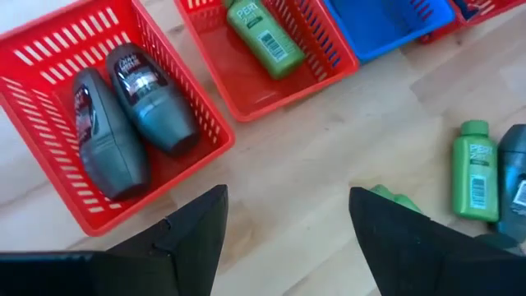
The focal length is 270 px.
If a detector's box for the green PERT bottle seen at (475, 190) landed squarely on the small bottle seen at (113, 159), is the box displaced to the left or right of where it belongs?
left

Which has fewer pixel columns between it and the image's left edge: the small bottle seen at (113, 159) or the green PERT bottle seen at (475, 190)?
the small bottle

